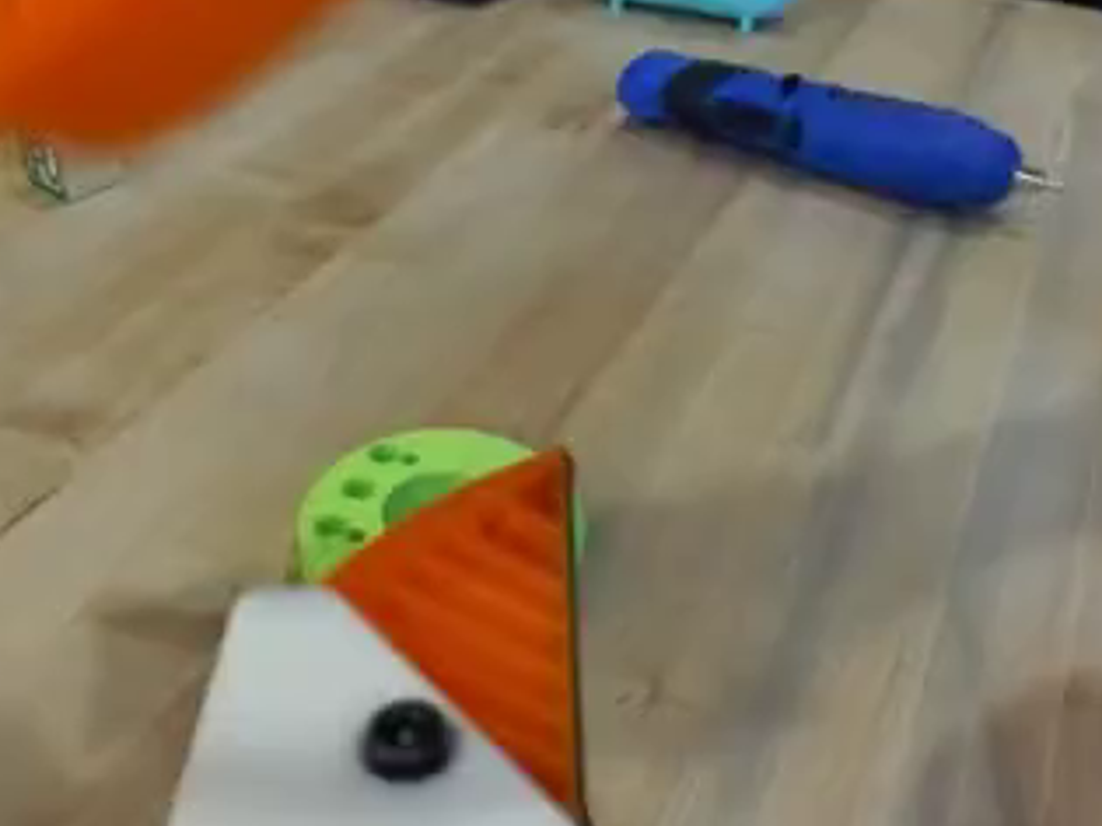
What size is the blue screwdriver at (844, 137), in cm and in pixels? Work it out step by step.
True size ≈ 22.6 cm
Endpoints: (621, 89), (1052, 182)
Size in the image = √((1052 - 621)² + (182 - 89)²) = 441 px
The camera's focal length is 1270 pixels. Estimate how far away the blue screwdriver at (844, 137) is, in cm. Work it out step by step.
Distance from the camera = focal length · true size / size in the image = 1270 · 22.6 / 441 = 65.1 cm
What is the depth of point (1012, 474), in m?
0.461
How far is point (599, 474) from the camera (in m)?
0.446
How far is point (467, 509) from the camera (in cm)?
17.5
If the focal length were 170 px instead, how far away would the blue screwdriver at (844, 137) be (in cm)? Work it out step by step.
Distance from the camera = focal length · true size / size in the image = 170 · 22.6 / 441 = 8.7 cm
